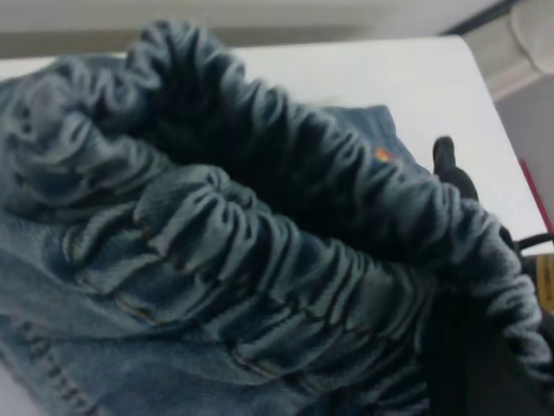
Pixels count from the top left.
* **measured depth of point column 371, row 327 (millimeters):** 113
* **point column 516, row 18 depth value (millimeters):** 831
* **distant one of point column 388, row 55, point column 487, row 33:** point column 487, row 33
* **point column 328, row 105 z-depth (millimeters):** 483
